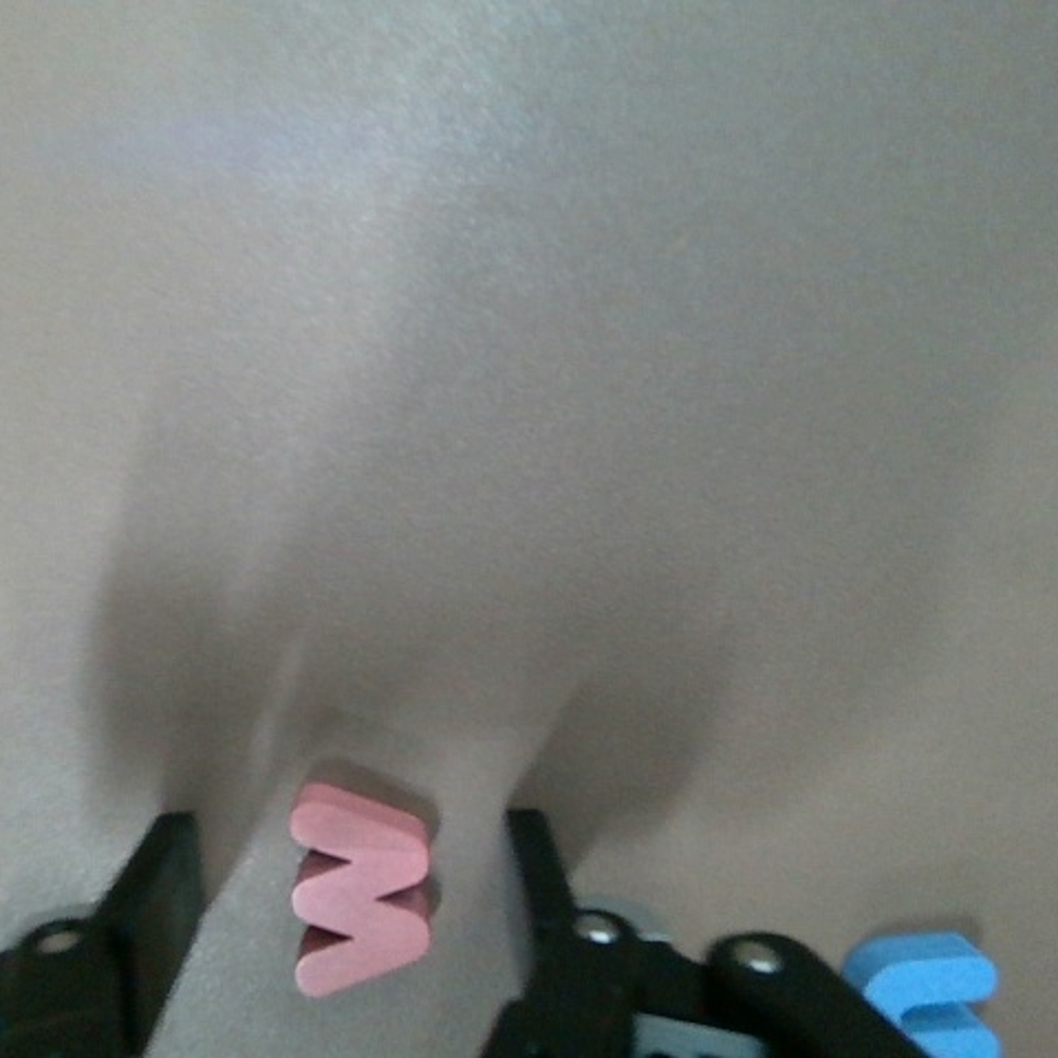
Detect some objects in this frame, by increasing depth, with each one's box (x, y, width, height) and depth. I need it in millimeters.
pink foam letter: [291, 782, 141, 216], 146 mm
blue foam letter: [844, 932, 157, 126], 147 mm

